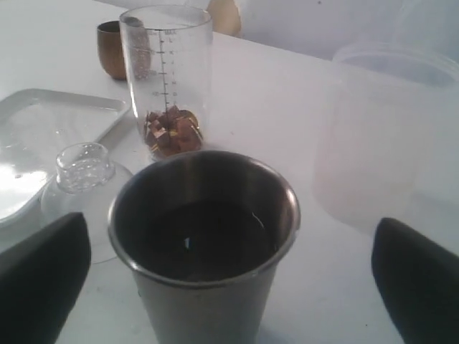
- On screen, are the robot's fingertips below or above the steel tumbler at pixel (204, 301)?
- Above.
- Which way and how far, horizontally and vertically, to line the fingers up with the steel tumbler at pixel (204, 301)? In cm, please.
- 1.1cm left and 3.4cm down.
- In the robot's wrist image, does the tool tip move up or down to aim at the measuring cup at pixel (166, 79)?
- Up.
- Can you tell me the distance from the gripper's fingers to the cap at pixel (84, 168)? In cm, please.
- 21.6cm.
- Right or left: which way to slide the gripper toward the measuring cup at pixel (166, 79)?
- Left.
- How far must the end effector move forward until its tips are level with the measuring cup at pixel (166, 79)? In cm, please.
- 23.9cm.
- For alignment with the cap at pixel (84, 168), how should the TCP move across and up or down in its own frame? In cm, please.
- 12.0cm left and 3.9cm down.
